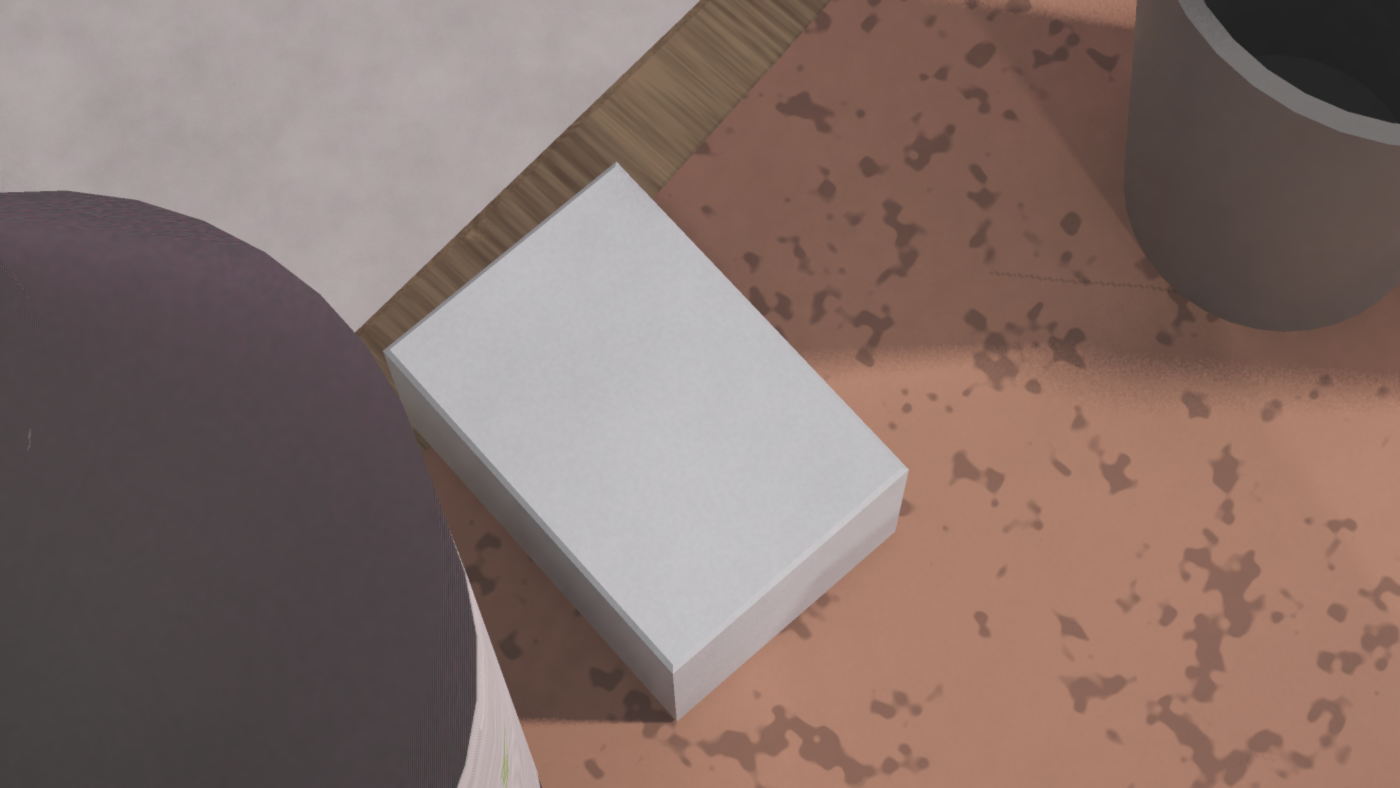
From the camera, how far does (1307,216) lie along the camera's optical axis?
0.382 meters

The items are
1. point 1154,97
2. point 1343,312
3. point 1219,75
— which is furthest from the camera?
point 1343,312

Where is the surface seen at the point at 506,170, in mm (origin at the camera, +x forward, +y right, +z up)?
(1421, -101, 116)

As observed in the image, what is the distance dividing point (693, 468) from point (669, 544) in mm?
12

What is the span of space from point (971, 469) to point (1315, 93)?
87 mm

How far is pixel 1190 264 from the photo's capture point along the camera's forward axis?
428mm

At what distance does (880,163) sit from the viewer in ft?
1.487

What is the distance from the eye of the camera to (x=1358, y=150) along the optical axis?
1.152 ft

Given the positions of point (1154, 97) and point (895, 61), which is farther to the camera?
point (895, 61)

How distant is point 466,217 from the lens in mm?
1413

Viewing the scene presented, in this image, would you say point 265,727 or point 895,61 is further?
point 895,61

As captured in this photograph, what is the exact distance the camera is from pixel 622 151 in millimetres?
455

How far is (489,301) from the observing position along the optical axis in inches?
16.07

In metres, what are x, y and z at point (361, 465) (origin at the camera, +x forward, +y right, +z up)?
(0.231, -0.029, -0.006)

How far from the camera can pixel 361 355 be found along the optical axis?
9.60 inches

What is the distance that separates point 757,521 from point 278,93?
42.47 inches

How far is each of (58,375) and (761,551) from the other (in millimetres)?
212
